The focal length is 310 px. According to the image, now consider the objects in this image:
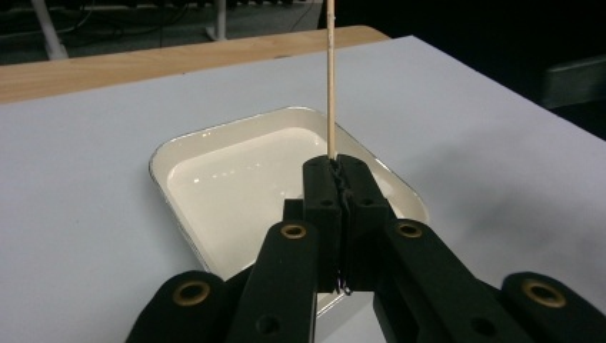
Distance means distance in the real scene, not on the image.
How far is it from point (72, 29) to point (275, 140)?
174.6 centimetres

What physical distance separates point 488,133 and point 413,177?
14.3 cm

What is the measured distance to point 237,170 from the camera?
0.231 metres

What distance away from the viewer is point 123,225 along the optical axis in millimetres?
184

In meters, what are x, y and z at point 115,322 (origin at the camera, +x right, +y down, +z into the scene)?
(-0.091, 0.073, 0.148)

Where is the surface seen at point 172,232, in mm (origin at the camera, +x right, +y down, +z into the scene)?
(-79, 37, 187)

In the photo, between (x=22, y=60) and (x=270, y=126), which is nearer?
(x=270, y=126)

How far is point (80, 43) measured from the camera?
144.4 cm

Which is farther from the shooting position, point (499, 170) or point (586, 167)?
point (586, 167)

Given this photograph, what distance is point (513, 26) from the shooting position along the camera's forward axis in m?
0.663

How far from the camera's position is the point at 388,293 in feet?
0.228

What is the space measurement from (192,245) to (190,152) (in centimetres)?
8.4

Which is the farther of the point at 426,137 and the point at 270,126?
the point at 426,137

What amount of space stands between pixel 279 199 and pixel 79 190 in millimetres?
128

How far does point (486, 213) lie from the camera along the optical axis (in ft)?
0.826

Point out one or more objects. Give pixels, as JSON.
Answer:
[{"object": "thin wooden skewer", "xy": [329, 79]}]

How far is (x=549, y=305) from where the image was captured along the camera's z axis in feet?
0.175

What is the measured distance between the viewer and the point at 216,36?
1653 mm
